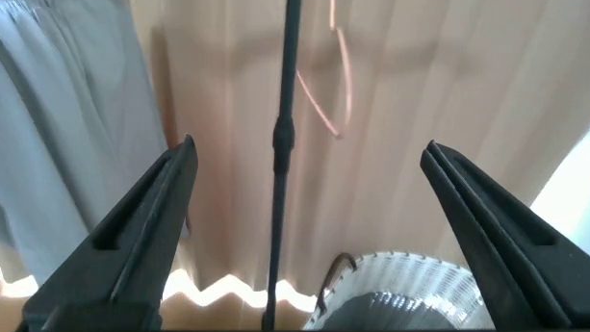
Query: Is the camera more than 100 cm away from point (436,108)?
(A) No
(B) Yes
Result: (A) No
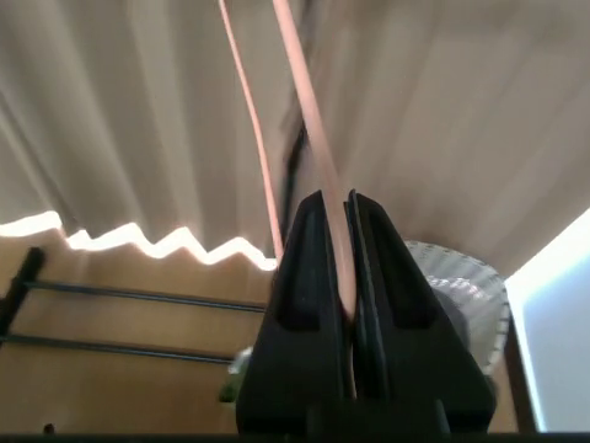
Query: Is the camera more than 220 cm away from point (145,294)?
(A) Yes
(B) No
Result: (B) No
